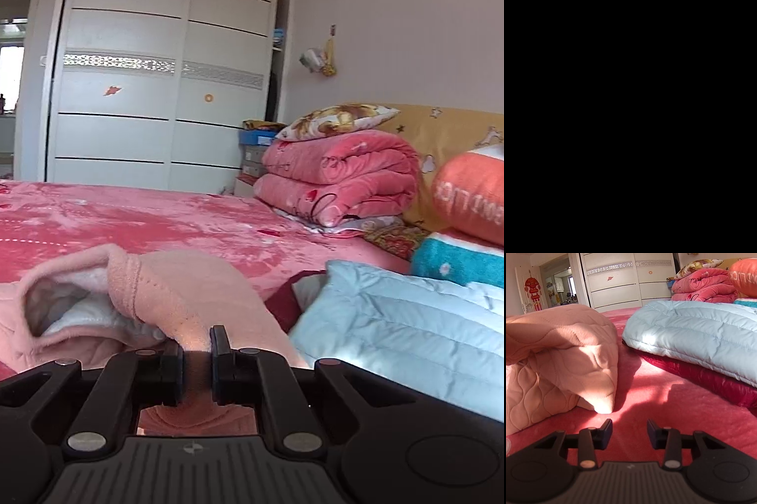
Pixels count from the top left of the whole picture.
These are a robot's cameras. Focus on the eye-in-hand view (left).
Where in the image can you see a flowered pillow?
(336, 119)

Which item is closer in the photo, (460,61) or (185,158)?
(460,61)

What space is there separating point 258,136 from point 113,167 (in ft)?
3.303

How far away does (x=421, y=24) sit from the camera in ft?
4.135

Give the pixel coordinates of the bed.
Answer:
(68, 224)

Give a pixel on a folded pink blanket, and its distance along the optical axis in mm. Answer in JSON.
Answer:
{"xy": [336, 180], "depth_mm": 1257}

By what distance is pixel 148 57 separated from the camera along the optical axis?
2.168 m

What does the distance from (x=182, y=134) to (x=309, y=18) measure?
122.0cm

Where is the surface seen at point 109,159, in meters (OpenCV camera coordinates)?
(-0.956, -0.633, 2.331)

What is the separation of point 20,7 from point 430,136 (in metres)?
3.154

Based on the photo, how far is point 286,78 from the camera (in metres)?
2.471

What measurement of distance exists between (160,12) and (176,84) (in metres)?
0.537

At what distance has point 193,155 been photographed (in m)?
2.549

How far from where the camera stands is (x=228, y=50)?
2343mm

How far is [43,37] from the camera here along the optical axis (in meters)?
2.111

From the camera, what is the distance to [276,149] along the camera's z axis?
5.224 ft

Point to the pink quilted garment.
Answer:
(167,288)

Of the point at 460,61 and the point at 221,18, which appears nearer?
the point at 460,61

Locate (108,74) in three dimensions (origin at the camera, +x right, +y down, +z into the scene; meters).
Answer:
(-0.916, -1.185, 2.114)

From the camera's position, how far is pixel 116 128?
7.461 feet

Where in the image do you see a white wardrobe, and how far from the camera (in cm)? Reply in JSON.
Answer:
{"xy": [167, 81], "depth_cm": 228.1}
